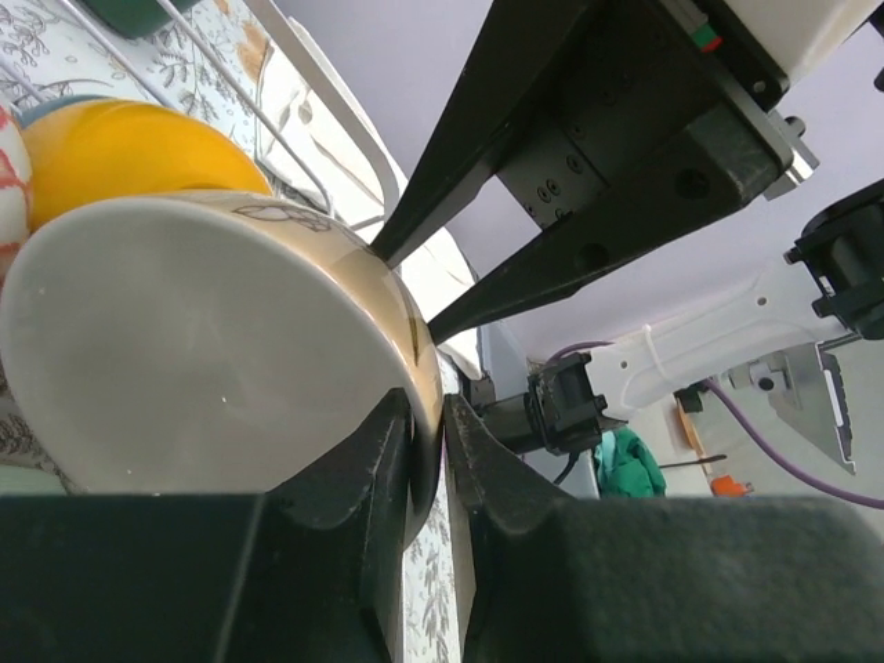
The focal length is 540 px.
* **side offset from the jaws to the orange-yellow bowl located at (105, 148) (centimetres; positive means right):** -10.8
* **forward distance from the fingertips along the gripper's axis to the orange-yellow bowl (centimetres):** 8.0
